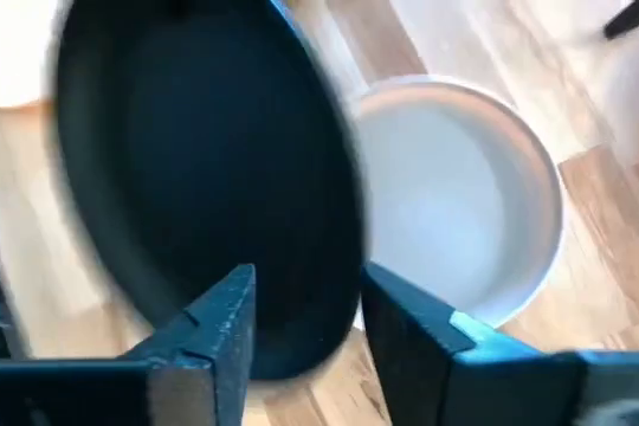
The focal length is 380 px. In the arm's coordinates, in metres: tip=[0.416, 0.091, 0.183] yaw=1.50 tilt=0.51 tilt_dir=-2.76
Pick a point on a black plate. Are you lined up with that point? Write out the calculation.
Black plate: pixel (210, 160)
Going straight down, the gripper lands at: (321, 272)
Gap right in the picture ≈ -0.050 m
Gap up in the picture ≈ 0.047 m
Picture right, in the arm's axes = (cos(yaw), sin(yaw)) = (cos(1.50), sin(1.50)) = (0.071, 0.997)
Picture up, in the arm's axes = (-sin(yaw), cos(yaw)) = (-0.997, 0.071)
Move = gap right × picture right + gap up × picture up = -0.050 × (0.071, 0.997) + 0.047 × (-0.997, 0.071) = (-0.050, -0.047) m
Target = tip + move = (0.416, 0.091) + (-0.050, -0.047) = (0.366, 0.044) m
Length of the move = √((-0.050)² + (-0.047)²) = 0.069 m
Lined up (within 0.02 m)? 0.069 ≥ 0.02, so no
